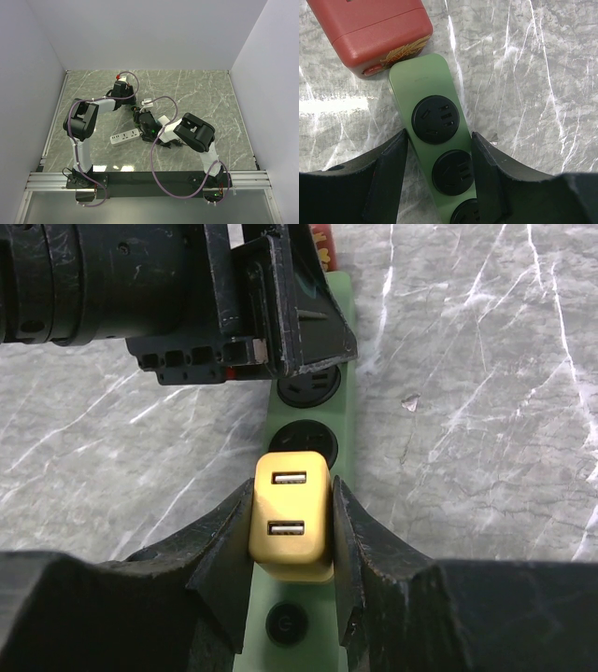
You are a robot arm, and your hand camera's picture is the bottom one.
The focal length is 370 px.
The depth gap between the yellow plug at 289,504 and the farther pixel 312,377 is 60 mm.
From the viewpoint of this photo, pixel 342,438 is 167 mm away.
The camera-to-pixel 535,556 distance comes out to 151 mm.
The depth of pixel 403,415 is 193 mm.
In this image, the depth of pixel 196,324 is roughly 134 mm.
